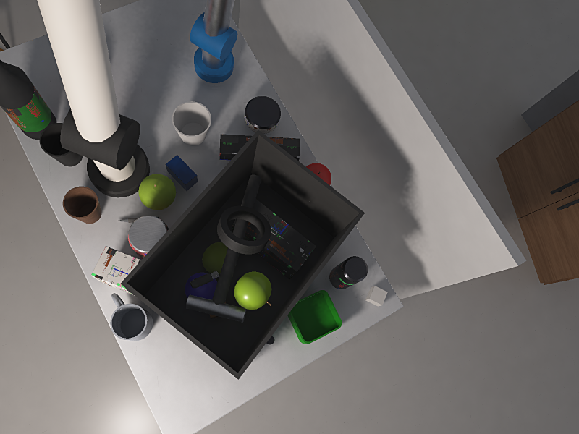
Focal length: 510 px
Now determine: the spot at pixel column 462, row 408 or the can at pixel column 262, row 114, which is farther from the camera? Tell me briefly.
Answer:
The spot at pixel column 462, row 408 sits farther back.
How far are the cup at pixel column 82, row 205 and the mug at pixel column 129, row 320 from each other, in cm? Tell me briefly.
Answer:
My estimate is 27.3cm.
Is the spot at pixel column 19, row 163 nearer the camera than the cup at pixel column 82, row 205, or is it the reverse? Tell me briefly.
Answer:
The cup at pixel column 82, row 205 is nearer.
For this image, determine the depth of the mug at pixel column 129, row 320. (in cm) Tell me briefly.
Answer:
Looks like 106.2cm.
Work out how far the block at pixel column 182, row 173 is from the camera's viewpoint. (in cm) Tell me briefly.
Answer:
Roughly 111.4cm.
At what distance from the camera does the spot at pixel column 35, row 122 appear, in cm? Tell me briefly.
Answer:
It's 106.6cm away.
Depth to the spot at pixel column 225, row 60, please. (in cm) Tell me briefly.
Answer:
Somewhere near 121.0cm.
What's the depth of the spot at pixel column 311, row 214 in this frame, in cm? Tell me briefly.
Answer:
114.3cm or so.
